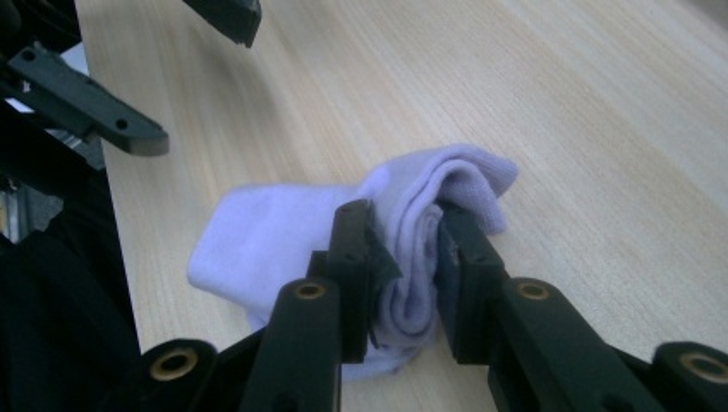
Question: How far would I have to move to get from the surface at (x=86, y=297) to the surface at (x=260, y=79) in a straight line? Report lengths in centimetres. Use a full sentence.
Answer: The Euclidean distance from the surface at (x=86, y=297) to the surface at (x=260, y=79) measures 21.5 centimetres.

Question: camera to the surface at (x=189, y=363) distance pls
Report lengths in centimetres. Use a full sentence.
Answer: The range from the camera to the surface at (x=189, y=363) is 5.6 centimetres.

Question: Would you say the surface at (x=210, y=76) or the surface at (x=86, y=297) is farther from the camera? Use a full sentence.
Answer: Between the surface at (x=210, y=76) and the surface at (x=86, y=297), the one lying at greater depth is the surface at (x=86, y=297).

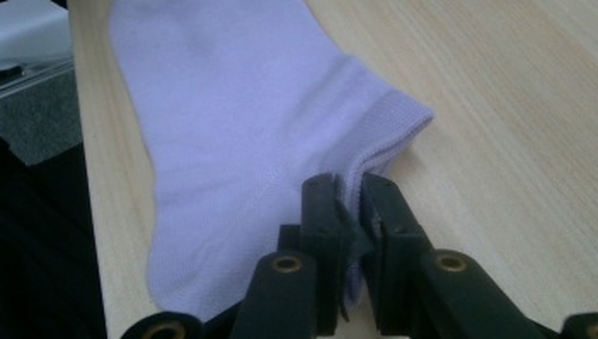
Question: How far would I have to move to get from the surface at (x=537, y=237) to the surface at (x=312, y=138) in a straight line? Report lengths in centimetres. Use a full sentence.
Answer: The Euclidean distance from the surface at (x=537, y=237) to the surface at (x=312, y=138) measures 7.4 centimetres.

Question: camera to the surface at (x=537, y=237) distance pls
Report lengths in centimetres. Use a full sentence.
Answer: The range from the camera to the surface at (x=537, y=237) is 10.9 centimetres.

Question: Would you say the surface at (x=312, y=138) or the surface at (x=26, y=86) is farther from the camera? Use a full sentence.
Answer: Between the surface at (x=312, y=138) and the surface at (x=26, y=86), the one lying at greater depth is the surface at (x=26, y=86).

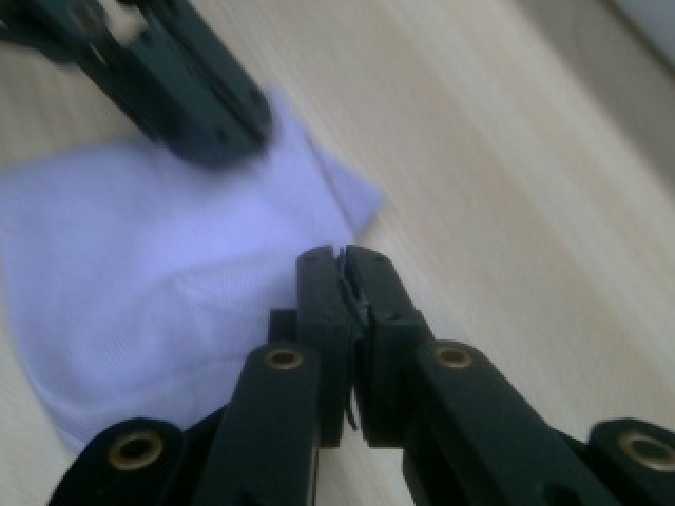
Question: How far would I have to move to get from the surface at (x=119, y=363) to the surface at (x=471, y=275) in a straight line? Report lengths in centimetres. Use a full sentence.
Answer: The Euclidean distance from the surface at (x=119, y=363) to the surface at (x=471, y=275) measures 9.8 centimetres.

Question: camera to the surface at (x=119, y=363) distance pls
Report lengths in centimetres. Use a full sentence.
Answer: The range from the camera to the surface at (x=119, y=363) is 9.7 centimetres.

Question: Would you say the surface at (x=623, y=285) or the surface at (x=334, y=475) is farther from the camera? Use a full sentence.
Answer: Between the surface at (x=623, y=285) and the surface at (x=334, y=475), the one lying at greater depth is the surface at (x=623, y=285).

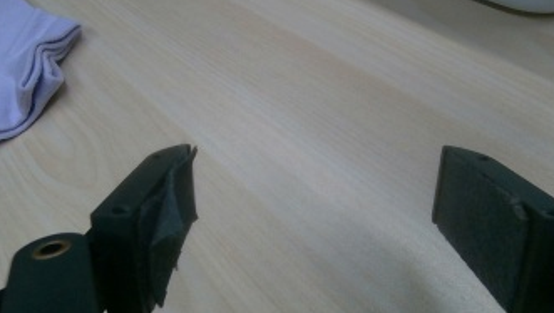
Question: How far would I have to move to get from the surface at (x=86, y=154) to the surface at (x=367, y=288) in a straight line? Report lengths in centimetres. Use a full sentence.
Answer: The Euclidean distance from the surface at (x=86, y=154) to the surface at (x=367, y=288) measures 14.6 centimetres.

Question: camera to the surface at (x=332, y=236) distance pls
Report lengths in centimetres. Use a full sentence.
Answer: The range from the camera to the surface at (x=332, y=236) is 14.1 centimetres.

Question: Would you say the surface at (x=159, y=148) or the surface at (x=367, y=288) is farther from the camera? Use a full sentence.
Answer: Between the surface at (x=159, y=148) and the surface at (x=367, y=288), the one lying at greater depth is the surface at (x=159, y=148).

